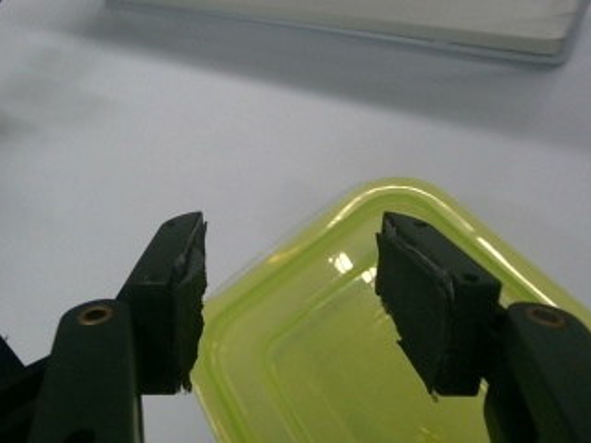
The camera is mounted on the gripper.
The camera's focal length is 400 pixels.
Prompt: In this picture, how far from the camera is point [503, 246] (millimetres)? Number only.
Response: 183

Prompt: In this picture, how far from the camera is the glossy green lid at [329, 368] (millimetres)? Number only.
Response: 179

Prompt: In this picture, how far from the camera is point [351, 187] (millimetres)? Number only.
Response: 216

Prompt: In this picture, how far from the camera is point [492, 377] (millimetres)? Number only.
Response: 73

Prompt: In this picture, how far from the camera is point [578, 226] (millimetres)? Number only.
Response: 179

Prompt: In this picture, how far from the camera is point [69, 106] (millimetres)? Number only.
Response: 327

